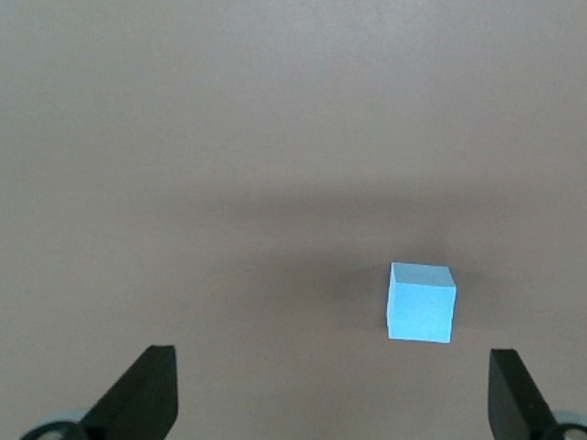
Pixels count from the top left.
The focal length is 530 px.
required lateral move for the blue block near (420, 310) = Right
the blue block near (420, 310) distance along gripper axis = 35.0 centimeters
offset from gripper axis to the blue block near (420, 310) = 6.1 centimeters right, then 11.9 centimeters down
